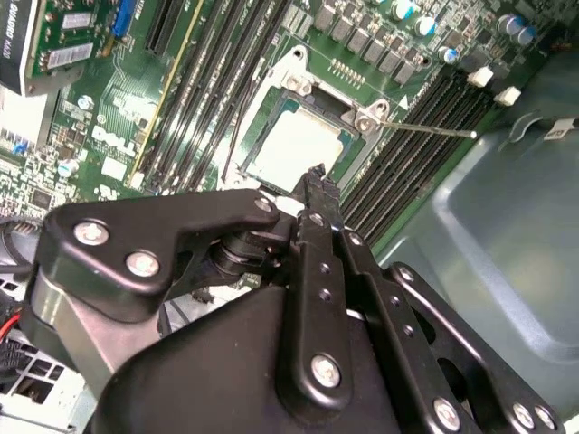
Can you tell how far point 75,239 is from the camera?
0.065 m.
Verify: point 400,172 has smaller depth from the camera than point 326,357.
No.
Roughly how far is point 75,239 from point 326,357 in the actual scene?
0.051 m.
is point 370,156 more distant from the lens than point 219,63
Yes.
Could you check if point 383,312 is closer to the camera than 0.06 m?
No.
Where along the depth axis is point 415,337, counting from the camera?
0.084 m.
